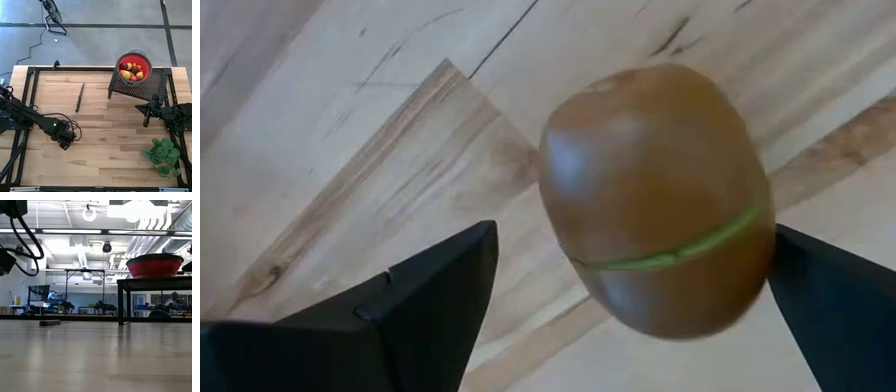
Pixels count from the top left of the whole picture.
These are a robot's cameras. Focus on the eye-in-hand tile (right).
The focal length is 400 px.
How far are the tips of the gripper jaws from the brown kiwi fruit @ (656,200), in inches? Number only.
1
